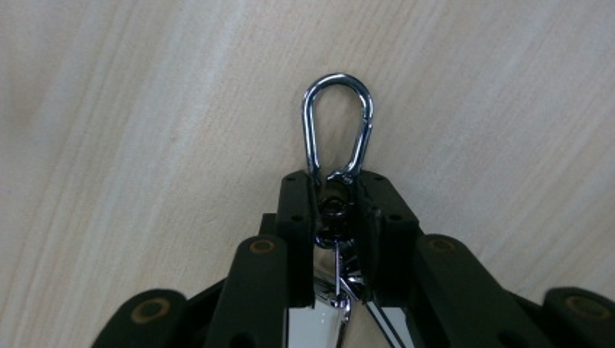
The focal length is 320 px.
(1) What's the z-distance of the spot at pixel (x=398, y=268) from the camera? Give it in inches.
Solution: It's roughly 2.8 in from the lens.
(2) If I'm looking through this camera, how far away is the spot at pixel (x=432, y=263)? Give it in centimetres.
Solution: Roughly 6.3 cm from the viewpoint.
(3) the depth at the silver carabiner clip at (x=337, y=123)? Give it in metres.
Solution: Looks like 0.100 m.
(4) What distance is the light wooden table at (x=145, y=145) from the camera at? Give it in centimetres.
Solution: Its depth is about 10.6 cm.
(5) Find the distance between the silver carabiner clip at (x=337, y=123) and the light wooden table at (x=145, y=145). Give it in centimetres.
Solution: Somewhere around 6.5 cm.
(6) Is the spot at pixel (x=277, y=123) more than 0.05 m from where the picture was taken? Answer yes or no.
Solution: yes
